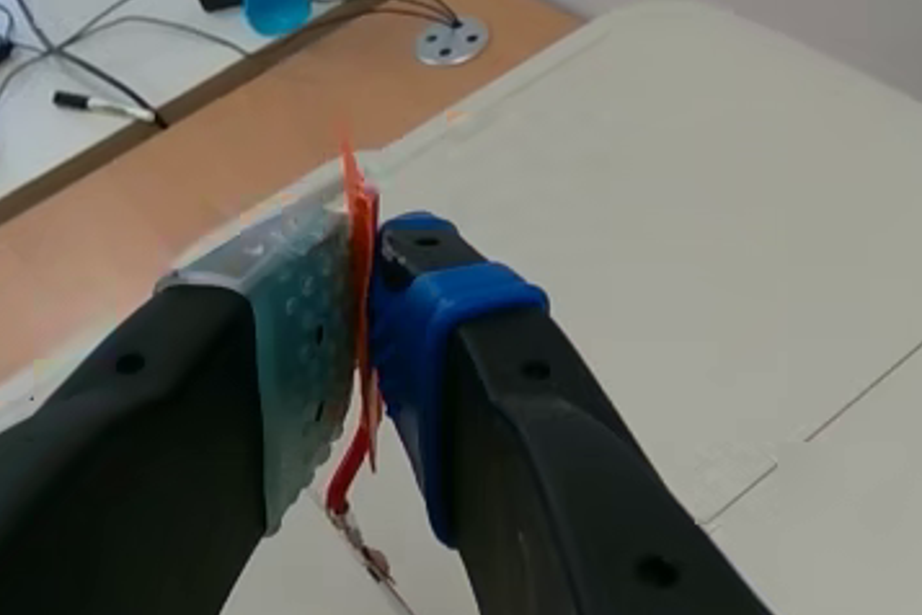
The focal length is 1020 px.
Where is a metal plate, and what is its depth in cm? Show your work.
Position in the image: (442, 42)
Endpoints: (416, 49), (489, 37)
Apparent size = √((489 - 416)² + (49 - 37)²) = 74 px
Actual size ≈ 7.2 cm
Distance = focal length × actual size / apparent size = 1020 × 7.2 / 74 = 99.2 cm
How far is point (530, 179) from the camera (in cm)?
51.0
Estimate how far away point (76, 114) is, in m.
1.015
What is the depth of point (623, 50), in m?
0.563
